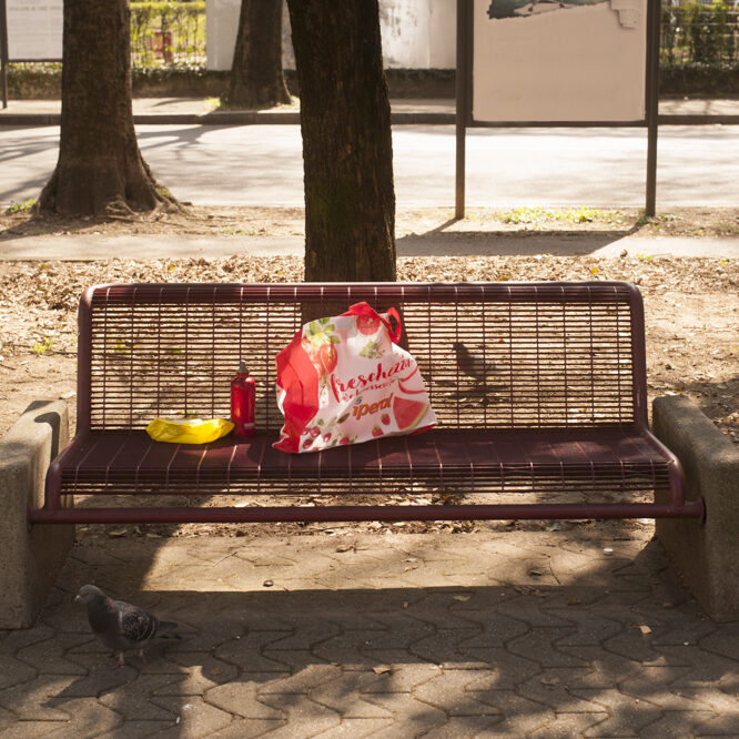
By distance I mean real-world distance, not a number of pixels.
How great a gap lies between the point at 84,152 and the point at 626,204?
555 centimetres

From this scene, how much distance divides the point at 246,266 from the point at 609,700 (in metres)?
6.66

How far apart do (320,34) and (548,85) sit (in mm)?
6748

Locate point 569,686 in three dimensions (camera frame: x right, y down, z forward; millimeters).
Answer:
(583, 922, 3807)

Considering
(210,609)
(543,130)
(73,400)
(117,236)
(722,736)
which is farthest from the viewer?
(543,130)

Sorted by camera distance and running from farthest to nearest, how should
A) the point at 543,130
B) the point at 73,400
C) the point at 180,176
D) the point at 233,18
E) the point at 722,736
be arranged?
the point at 233,18
the point at 543,130
the point at 180,176
the point at 73,400
the point at 722,736

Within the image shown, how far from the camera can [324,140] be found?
19.5 ft

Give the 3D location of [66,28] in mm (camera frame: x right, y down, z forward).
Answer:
(-2695, -3030, 11617)

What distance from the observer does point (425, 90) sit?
1104 inches

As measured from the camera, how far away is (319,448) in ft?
14.7

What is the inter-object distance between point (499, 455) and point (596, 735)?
3.91 feet

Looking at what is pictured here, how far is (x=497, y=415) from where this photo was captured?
5121 mm

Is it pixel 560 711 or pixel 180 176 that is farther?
pixel 180 176

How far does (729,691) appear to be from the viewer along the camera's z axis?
12.3ft

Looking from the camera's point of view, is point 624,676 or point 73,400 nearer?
point 624,676

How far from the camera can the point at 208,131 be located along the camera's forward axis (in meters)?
22.1

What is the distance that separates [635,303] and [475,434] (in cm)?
78

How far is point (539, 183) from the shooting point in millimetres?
15305

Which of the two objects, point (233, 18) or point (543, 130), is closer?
point (543, 130)

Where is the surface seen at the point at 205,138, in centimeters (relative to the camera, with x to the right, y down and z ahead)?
(-261, -369, 2084)

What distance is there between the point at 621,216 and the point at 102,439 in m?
8.82

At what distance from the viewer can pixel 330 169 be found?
600 cm

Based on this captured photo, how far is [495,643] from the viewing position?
411 centimetres
